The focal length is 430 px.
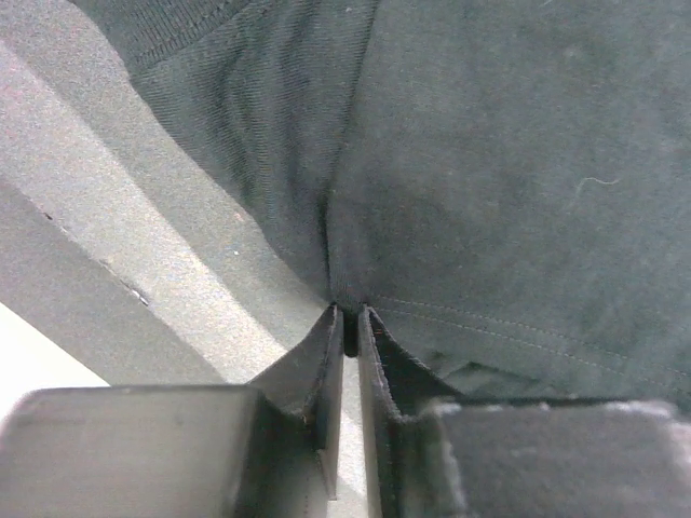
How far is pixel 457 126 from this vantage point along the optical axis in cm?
11.4

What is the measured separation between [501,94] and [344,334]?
0.272ft

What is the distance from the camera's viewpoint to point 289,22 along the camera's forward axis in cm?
10.1

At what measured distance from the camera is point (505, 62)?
0.347ft

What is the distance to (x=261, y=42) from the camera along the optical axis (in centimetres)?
10.3

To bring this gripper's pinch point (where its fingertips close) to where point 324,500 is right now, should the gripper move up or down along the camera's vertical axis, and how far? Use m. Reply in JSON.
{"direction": "down", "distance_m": 0.023}

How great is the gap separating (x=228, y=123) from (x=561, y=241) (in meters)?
0.103

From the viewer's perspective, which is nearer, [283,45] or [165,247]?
[283,45]

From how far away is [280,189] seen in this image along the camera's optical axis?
123 mm

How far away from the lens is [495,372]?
6.19 inches

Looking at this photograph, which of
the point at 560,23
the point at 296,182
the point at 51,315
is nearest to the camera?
the point at 560,23

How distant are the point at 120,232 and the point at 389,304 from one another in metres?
0.092

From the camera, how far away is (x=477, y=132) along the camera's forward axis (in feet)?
0.377

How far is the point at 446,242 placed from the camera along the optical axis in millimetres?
133

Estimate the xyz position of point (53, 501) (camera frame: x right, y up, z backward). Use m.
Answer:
(-0.021, -0.016, -0.029)

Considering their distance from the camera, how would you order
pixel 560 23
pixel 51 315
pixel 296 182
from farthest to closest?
1. pixel 51 315
2. pixel 296 182
3. pixel 560 23

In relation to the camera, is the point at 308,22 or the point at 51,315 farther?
the point at 51,315

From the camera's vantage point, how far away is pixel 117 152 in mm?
123

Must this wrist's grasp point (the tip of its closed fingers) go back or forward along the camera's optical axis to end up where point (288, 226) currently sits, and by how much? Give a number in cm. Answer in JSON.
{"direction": "back", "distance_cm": 1.9}

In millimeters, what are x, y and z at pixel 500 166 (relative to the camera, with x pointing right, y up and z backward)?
(41, 28, -119)

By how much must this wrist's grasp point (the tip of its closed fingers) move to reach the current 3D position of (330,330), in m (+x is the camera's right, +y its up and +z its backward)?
(-0.005, 0.000, 0.034)

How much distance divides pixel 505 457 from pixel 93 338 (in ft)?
0.574

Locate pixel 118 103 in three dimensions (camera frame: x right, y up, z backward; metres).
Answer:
(-0.065, 0.045, -0.115)

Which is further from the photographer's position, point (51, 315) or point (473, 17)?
point (51, 315)

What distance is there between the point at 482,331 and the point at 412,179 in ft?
0.197

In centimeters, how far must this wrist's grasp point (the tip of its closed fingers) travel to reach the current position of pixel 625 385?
10.1
